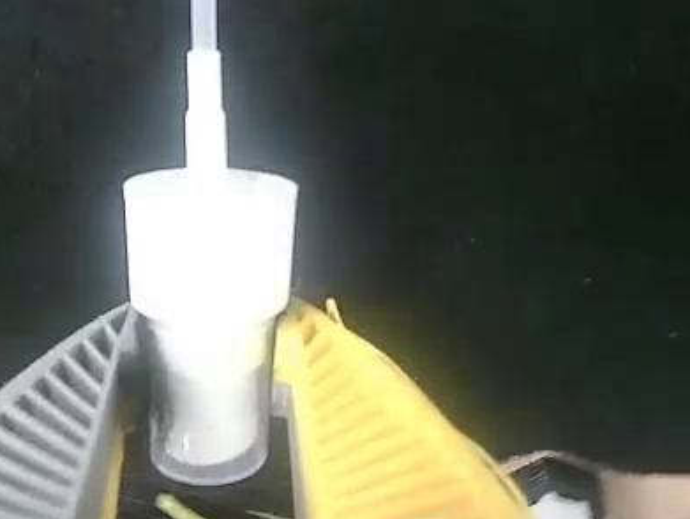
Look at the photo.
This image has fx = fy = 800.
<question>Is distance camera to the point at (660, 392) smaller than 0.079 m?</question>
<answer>no</answer>
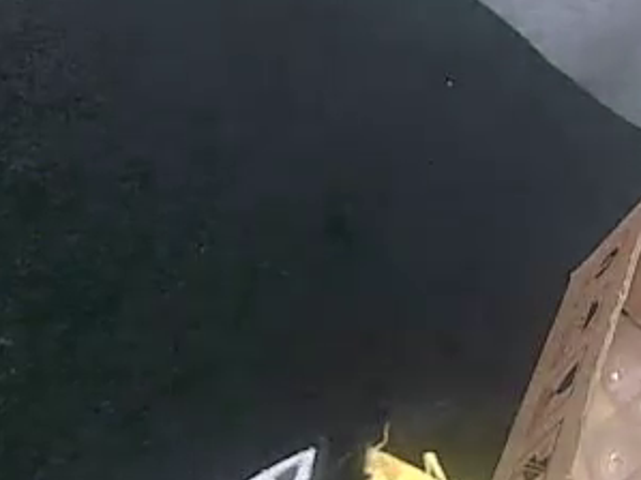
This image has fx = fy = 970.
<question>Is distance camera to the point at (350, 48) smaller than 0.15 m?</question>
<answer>no</answer>
